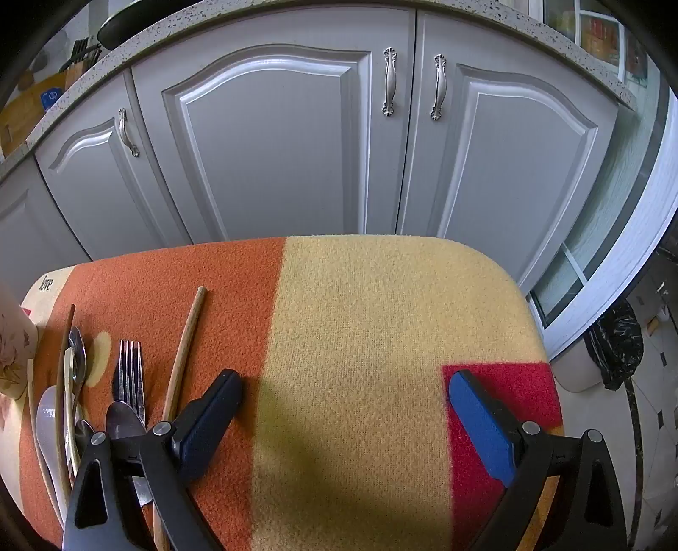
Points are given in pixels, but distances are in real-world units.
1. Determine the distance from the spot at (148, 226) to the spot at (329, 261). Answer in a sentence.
The distance of the spot at (148, 226) from the spot at (329, 261) is about 554 millimeters.
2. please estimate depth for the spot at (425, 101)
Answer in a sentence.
From where the picture was taken, the spot at (425, 101) is about 283 millimeters away.
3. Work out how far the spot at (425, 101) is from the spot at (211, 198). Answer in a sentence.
Measured point to point, the spot at (425, 101) and the spot at (211, 198) are 407 millimeters apart.
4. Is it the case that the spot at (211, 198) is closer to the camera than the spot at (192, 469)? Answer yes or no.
no
